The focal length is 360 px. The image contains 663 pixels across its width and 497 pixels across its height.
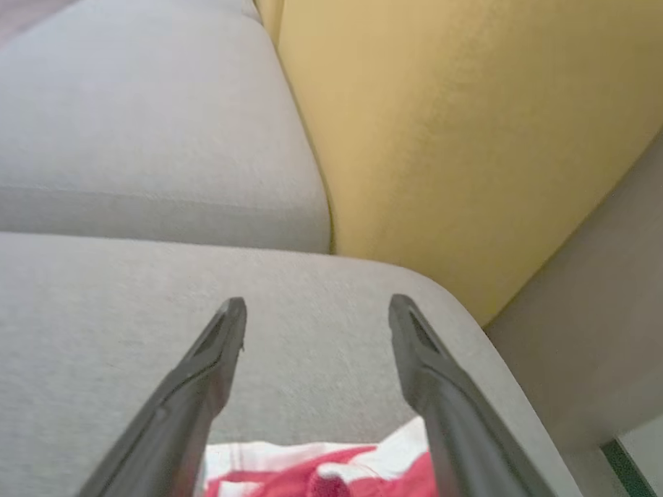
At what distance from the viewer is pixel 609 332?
50.1 cm

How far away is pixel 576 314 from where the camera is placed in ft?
1.745

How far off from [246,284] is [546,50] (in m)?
0.333

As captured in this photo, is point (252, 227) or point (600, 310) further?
point (600, 310)

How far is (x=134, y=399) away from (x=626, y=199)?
0.581 metres

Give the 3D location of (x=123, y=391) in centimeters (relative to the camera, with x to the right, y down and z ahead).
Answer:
(-12.3, 8.4, 19.6)

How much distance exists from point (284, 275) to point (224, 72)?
638 millimetres

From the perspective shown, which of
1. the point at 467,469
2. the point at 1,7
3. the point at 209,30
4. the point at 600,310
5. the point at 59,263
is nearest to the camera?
the point at 467,469

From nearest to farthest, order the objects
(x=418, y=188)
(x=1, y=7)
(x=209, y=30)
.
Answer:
(x=418, y=188) < (x=209, y=30) < (x=1, y=7)

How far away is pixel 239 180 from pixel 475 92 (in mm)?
288

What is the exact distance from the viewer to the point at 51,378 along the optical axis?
19.0 cm

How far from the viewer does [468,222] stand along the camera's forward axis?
0.429 metres

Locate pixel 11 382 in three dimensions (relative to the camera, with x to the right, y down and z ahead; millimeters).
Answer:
(-182, 76, 181)

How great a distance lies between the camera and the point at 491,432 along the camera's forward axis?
0.063 meters

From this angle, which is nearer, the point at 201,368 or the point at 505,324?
the point at 201,368

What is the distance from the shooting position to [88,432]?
0.172 meters

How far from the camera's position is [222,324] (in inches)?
3.68

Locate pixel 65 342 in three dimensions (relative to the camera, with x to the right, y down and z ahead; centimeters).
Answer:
(-17.0, 6.0, 21.1)

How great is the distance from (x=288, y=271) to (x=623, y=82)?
36.5 centimetres

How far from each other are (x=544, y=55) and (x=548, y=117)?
0.059 m

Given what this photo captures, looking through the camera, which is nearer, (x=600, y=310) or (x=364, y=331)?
(x=364, y=331)

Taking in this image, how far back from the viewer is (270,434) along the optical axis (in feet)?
0.654

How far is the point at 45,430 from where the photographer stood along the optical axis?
0.549 ft
